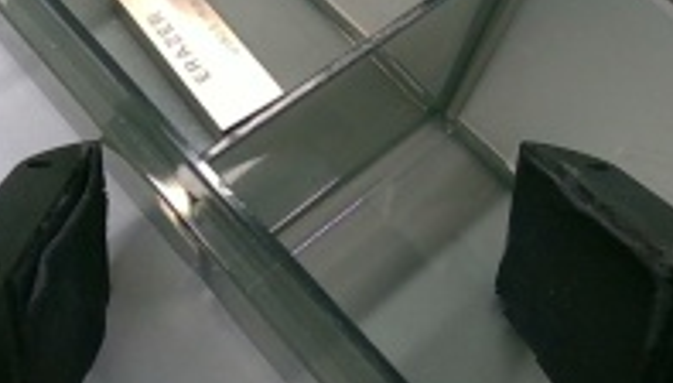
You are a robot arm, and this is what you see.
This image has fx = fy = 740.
Prompt: Tell me the distance from the camera to pixel (623, 131). Give it in cm. Answer in JSON.
Response: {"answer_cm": 9.4}

Prompt: Which is closer to where the photo was taken from, pixel (206, 22) or pixel (442, 35)? Answer in JSON.
Response: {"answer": "pixel (442, 35)"}

Prompt: How do pixel (640, 83) and pixel (326, 220) compare, which is closer to the camera? Answer in JSON.
Response: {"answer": "pixel (640, 83)"}

Prompt: Of the two, pixel (165, 39) and pixel (664, 59), which one is farther back? Answer in JSON.
Response: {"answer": "pixel (165, 39)"}

Prompt: How distant is pixel (623, 131) from pixel (442, 35)? Give it in cm. Answer in JSON.
Response: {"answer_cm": 2.5}

